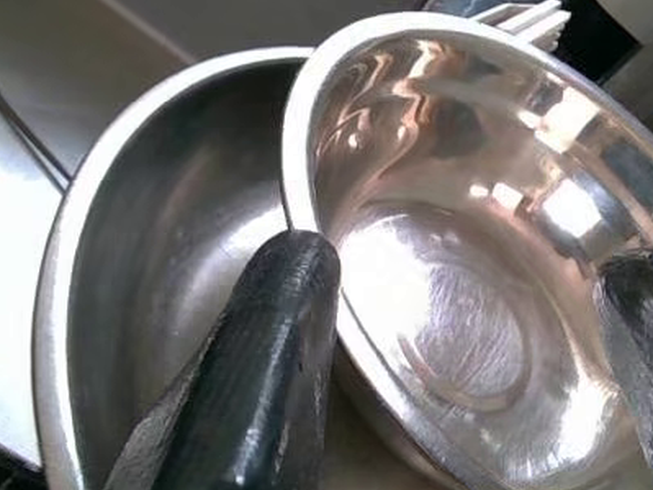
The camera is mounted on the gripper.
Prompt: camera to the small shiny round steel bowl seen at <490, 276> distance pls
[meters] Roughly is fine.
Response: Estimated at 0.18 m.

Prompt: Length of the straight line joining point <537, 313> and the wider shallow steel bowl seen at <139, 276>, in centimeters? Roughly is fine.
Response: The distance is about 11 cm.

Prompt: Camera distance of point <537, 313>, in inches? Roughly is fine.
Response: It's roughly 7 in from the lens.

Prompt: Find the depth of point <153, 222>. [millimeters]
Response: 133 mm.

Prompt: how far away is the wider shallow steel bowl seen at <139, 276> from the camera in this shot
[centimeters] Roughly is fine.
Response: Approximately 13 cm.

